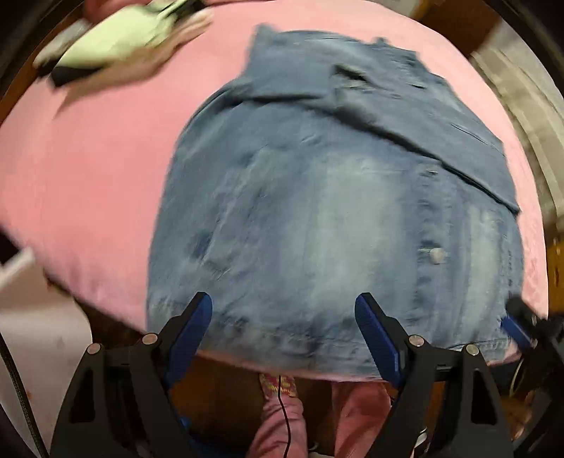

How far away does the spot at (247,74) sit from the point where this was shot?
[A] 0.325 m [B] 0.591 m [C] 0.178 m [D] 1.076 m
C
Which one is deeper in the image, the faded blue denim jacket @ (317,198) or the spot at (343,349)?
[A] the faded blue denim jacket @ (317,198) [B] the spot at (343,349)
A
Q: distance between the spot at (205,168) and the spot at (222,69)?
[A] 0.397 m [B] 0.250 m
B
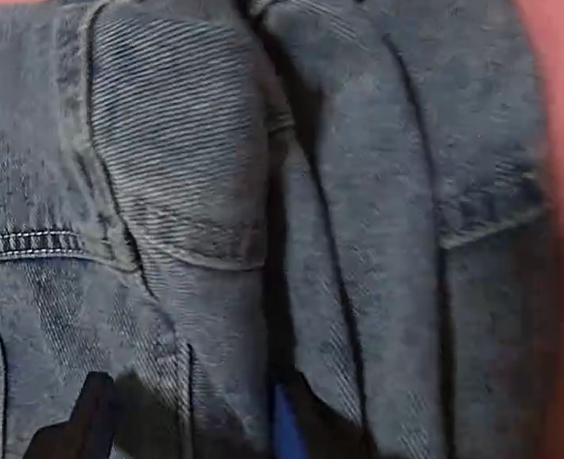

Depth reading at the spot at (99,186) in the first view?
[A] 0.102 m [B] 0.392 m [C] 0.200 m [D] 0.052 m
C
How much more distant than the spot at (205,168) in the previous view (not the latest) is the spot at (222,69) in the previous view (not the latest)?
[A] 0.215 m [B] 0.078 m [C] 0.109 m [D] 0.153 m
C
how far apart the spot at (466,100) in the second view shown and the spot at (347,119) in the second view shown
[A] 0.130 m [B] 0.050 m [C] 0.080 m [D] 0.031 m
D
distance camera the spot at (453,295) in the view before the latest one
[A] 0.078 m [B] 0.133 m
B
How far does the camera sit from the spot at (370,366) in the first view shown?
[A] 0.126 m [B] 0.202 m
A
